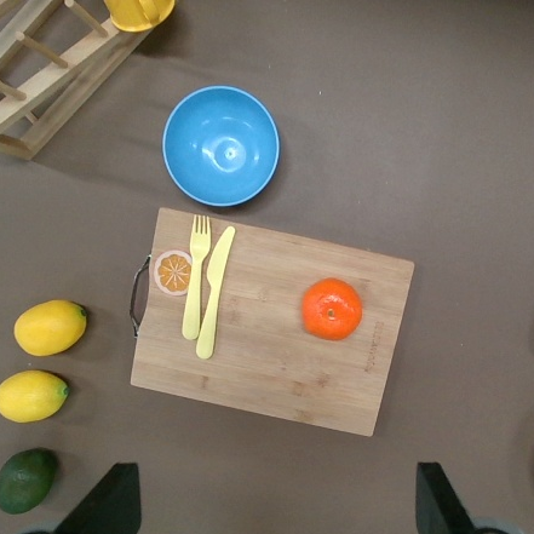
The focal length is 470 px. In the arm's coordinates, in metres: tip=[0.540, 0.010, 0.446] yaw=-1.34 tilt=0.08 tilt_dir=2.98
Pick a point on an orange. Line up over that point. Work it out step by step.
Orange: at (331, 302)
Going straight down, the gripper lands at: (310, 293)
Error right in the picture ≈ 0.024 m
Error up in the picture ≈ -0.009 m
Picture right, in the arm's axes = (cos(yaw), sin(yaw)) = (cos(-1.34), sin(-1.34)) = (0.229, -0.973)
Picture up, in the arm's axes = (-sin(yaw), cos(yaw)) = (0.973, 0.229)
Move = error right × picture right + error up × picture up = 0.024 × (0.229, -0.973) + (-0.009) × (0.973, 0.229) = (-0.003, -0.025) m
New position = tip + move = (0.540, 0.010) + (-0.003, -0.025) = (0.537, -0.015) m
Distance to move = √((-0.003)² + (-0.025)²) = 0.025 m
Lined up to begin with (within 0.02 m)? 0.025 ≥ 0.02, so no
